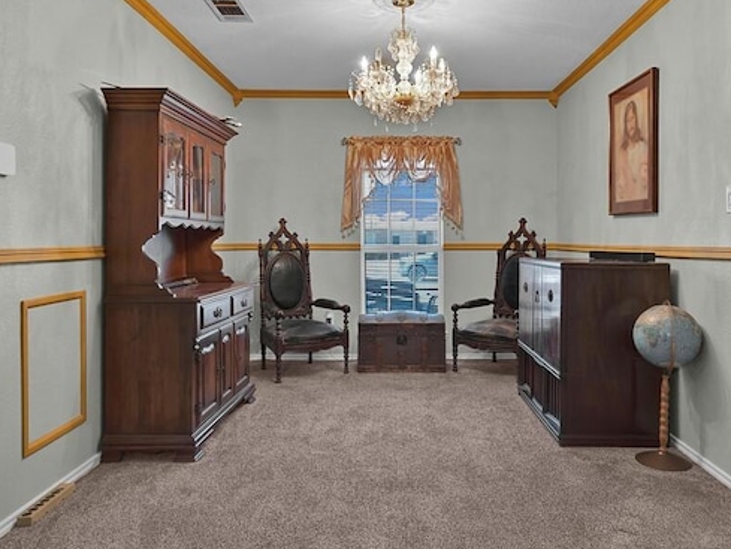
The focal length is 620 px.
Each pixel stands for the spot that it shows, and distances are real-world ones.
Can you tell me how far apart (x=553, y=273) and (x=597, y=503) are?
1499 mm

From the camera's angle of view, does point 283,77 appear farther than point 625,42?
Yes

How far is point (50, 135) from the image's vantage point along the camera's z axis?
308 cm

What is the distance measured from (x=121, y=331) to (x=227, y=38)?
257 centimetres

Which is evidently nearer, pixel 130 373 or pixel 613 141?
pixel 130 373

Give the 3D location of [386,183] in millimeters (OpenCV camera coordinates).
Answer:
(229, -982, 6687)

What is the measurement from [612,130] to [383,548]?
375 centimetres

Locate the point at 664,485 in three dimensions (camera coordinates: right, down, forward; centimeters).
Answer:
(151, 107, 305)

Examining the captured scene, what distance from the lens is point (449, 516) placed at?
8.89 feet

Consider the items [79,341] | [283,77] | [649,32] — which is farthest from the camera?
[283,77]

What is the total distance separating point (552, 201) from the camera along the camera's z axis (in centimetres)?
665

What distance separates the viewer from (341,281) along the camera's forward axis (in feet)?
22.2

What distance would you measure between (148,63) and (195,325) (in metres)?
1.94

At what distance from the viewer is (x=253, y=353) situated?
6730 millimetres

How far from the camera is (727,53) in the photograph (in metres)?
3.10

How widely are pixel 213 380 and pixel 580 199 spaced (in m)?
3.78

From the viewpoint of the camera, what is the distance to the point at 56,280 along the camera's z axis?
314 centimetres

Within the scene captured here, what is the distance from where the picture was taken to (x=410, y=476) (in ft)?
10.6

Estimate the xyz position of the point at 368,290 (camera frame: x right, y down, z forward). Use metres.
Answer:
(0.04, 0.18, 6.82)

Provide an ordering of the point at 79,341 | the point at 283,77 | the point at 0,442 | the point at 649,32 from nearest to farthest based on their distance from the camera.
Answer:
the point at 0,442, the point at 79,341, the point at 649,32, the point at 283,77

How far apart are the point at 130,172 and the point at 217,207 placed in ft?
3.87

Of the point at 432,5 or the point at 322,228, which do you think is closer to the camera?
the point at 432,5

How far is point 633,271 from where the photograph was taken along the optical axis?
367 centimetres
